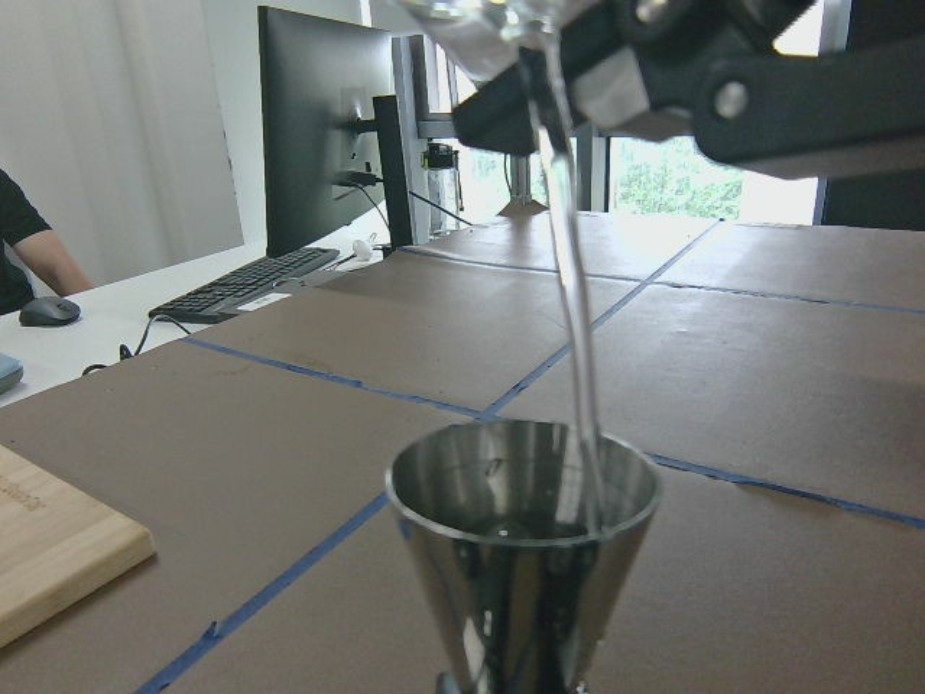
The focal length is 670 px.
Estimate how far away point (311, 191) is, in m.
1.004
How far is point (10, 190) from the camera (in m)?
1.492
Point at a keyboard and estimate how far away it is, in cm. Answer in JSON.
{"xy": [210, 302], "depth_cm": 115.5}
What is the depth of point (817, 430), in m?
0.495
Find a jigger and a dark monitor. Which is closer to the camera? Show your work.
Jigger: pixel (506, 629), depth ≈ 18.2 cm
Dark monitor: pixel (325, 68), depth ≈ 99.5 cm
Compare the depths: 18.2 < 99.5
Closer: jigger
